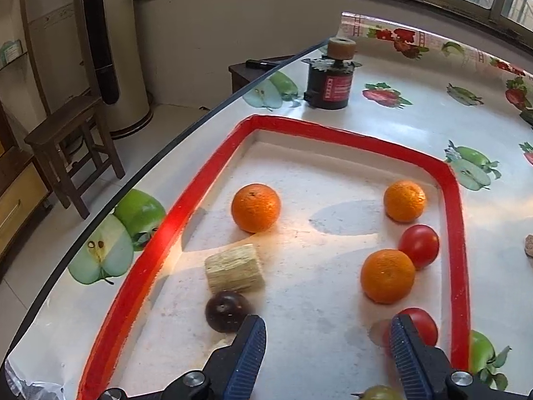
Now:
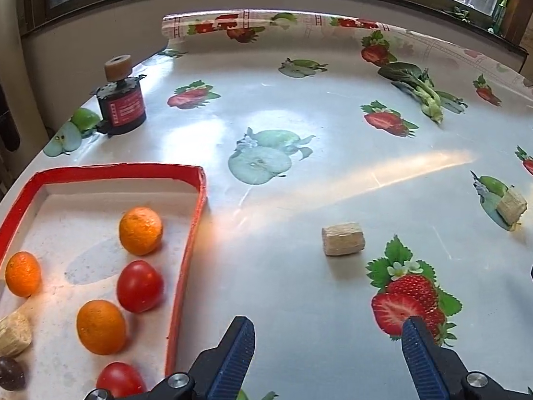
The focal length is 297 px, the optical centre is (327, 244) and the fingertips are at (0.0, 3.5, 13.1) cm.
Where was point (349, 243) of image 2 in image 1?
out of view
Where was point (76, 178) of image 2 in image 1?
[306, 134]
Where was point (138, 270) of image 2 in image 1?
[424, 233]
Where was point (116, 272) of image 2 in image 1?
[376, 231]
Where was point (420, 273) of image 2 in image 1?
out of view
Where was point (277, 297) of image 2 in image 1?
[505, 279]
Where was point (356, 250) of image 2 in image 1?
out of view
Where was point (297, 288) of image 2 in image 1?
[515, 275]
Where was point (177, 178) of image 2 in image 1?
[421, 166]
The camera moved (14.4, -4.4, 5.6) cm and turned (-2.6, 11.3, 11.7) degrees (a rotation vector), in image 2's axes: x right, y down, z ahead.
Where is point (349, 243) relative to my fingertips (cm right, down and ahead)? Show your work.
Match in image 1: out of view, so can't triangulate
Depth ≈ 20.9 cm
Right of the camera = (x - centre x) · depth / focal length = (349 - 327) · 20.9 / 297 = 1.5 cm
Down from the camera = (y - centre y) · depth / focal length = (243 - 244) · 20.9 / 297 = -0.1 cm
From the fingertips = (right, down, depth) - fingertips = (1.5, -0.1, 20.9) - (0.0, 3.5, 13.1) = (1.5, -3.6, 7.8) cm
Would closing now pinch that exact spot? no
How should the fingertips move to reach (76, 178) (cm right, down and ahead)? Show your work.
Match in image 1: (306, 134)
Lens distortion: too large to triangulate
Depth ≈ 19.8 cm
Right of the camera ≈ -23.5 cm
Down from the camera ≈ -6.2 cm
From the fingertips = (right, down, depth) - fingertips = (-23.5, -6.2, 19.8) - (0.0, 3.5, 13.1) = (-23.5, -9.7, 6.7) cm
Would closing now pinch that exact spot? no
